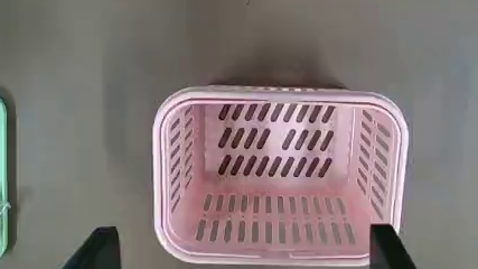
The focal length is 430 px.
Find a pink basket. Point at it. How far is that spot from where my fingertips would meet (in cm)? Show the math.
Where the fingertips would meet: at (248, 228), depth ≈ 15.6 cm
Pink basket: at (272, 175), depth ≈ 63.2 cm
Ahead = object depth - fingertip depth = 63.2 - 15.6 = 47.6 cm
Right of the fingertips ≈ 0.9 cm
Down from the fingertips ≈ 9.0 cm
Straight-line distance = sqrt(ahead^2 + right^2 + down^2) = sqrt(47.6^2 + 0.9^2 + 9.0^2) = 48.5 cm
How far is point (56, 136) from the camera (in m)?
0.620
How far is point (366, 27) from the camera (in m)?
0.596
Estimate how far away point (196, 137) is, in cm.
60.1
